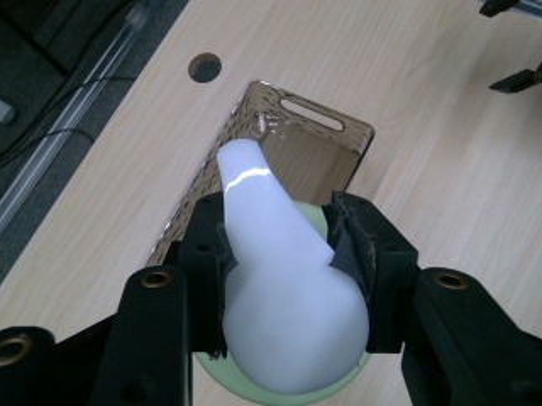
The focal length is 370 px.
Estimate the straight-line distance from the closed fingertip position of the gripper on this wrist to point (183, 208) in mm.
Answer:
311

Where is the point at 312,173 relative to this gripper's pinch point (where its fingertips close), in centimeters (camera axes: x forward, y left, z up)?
(36.0, -4.9, 4.5)

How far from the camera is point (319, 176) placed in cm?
47.2

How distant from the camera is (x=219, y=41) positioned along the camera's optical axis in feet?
1.74

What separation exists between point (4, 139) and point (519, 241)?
4.888 feet

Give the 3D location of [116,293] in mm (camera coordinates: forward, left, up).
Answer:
(459, 199, -116)

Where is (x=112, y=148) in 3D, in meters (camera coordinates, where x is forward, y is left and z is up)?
(0.506, 0.224, 0.078)

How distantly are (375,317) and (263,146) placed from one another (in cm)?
41.7

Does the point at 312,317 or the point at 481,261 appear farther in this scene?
the point at 481,261

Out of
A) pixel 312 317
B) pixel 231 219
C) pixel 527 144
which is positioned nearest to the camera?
pixel 312 317

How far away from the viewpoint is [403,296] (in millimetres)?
83

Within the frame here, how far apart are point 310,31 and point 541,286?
16.82 inches

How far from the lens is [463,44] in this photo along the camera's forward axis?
500 mm

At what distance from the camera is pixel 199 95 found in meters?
0.51

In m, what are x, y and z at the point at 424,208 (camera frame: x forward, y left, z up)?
(0.453, -0.183, -0.007)

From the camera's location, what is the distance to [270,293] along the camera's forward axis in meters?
0.08

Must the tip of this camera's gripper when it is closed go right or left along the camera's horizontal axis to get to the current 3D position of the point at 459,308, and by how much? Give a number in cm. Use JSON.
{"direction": "right", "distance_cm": 3.0}

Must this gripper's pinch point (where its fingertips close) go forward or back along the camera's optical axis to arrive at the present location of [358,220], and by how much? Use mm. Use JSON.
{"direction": "back", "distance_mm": 18}

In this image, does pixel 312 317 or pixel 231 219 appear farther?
pixel 231 219

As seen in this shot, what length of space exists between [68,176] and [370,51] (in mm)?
1061

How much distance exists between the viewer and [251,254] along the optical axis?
8.8 cm

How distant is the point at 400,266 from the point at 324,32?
20.05 inches

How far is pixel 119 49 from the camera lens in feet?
4.20

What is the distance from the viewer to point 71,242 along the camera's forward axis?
18.84 inches

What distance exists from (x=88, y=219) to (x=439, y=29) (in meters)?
0.54

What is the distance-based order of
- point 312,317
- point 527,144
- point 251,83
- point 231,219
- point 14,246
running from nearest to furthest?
point 312,317 → point 231,219 → point 251,83 → point 527,144 → point 14,246

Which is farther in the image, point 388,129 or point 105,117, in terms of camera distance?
point 105,117
